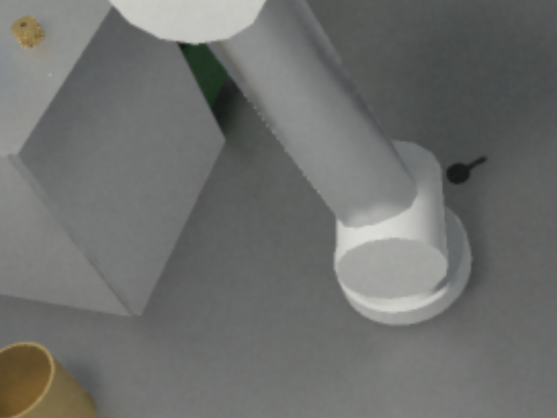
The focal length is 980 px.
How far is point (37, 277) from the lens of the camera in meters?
1.12

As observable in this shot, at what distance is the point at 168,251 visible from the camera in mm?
1164

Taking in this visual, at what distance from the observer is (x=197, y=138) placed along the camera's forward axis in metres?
1.19

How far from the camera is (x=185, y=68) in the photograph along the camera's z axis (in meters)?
1.14

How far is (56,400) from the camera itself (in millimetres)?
1002
